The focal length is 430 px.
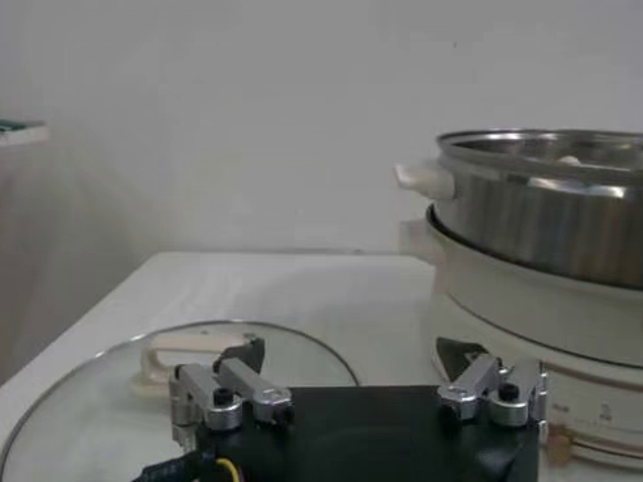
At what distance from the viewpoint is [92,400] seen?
0.384 meters

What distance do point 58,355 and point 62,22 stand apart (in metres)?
0.488

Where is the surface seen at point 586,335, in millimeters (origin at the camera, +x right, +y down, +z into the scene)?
(179, 64, 284)

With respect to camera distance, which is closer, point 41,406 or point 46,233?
point 41,406

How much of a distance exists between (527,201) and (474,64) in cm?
41.2

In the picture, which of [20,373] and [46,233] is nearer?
[20,373]

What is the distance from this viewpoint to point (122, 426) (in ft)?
1.168

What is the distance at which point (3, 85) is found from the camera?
0.671 metres

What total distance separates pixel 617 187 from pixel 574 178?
2.4cm

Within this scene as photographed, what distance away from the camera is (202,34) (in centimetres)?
62.8

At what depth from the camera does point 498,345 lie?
0.327 meters

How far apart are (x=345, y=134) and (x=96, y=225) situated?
0.448 meters

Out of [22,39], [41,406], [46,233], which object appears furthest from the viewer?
[46,233]

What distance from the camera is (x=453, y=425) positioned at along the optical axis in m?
0.149

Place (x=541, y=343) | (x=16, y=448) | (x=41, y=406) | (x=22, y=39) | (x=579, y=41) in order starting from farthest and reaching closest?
(x=22, y=39)
(x=579, y=41)
(x=41, y=406)
(x=16, y=448)
(x=541, y=343)

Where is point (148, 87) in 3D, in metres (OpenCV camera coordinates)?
(-0.262, -0.233, 0.657)

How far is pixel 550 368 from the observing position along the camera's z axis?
0.988 feet

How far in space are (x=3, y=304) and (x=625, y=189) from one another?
957mm

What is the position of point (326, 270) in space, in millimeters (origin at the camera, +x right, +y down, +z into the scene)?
(8, 45, 659)

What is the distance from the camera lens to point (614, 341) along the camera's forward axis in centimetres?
27.7

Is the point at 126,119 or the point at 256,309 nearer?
the point at 256,309

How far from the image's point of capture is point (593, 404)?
0.956ft

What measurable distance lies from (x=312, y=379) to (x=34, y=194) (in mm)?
603
